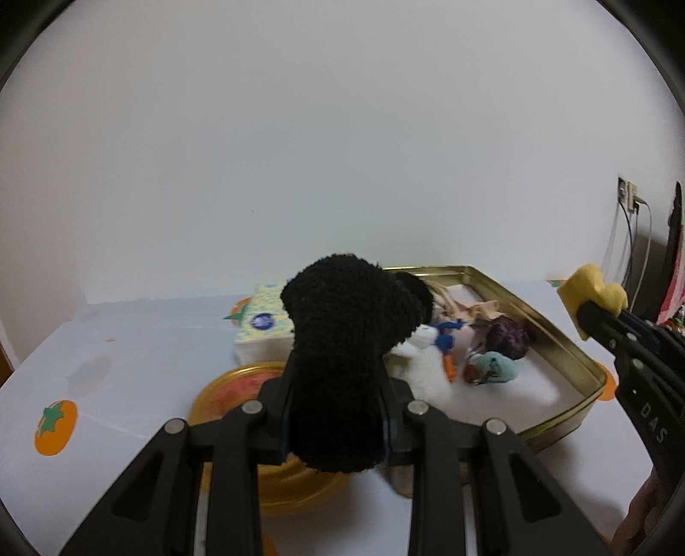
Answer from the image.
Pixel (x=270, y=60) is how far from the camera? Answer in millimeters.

265 mm

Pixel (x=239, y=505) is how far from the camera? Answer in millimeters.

40 mm

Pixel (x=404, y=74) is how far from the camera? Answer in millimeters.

282 mm

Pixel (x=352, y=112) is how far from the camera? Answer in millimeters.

309 mm

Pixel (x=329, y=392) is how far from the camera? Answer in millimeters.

77 mm

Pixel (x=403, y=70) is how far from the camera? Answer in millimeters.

279 mm

